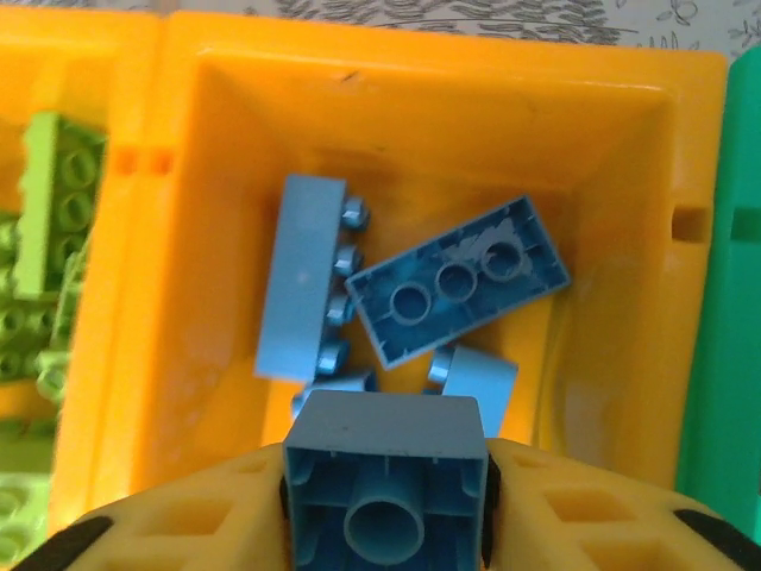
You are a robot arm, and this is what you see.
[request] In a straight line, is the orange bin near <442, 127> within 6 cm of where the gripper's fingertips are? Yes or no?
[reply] no
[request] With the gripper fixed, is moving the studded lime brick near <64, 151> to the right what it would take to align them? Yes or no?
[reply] yes
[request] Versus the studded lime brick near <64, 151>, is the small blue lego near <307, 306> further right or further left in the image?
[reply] right
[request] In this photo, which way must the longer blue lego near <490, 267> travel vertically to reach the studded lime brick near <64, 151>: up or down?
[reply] up
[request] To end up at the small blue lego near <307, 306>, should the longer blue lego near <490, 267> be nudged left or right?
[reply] left
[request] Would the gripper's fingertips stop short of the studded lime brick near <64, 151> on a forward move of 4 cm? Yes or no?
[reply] yes
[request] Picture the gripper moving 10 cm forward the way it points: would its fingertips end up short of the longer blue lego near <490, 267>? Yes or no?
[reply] no
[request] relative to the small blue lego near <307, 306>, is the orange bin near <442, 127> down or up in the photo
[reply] up
